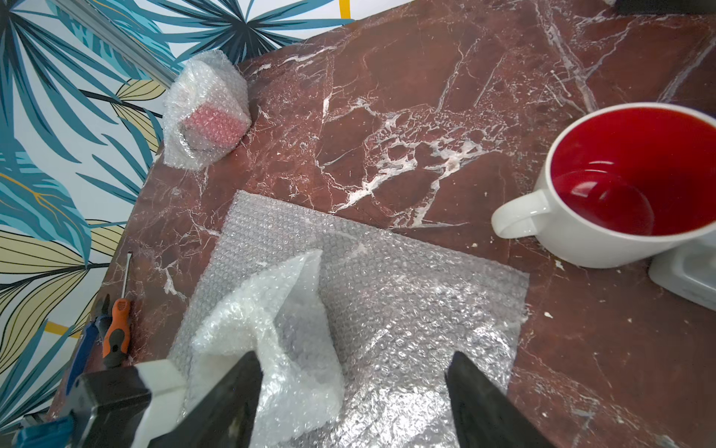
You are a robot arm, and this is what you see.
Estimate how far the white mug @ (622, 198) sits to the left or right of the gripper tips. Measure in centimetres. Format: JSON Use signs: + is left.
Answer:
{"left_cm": -22.0}
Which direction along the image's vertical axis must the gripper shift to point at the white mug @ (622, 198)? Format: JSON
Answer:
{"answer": "up"}
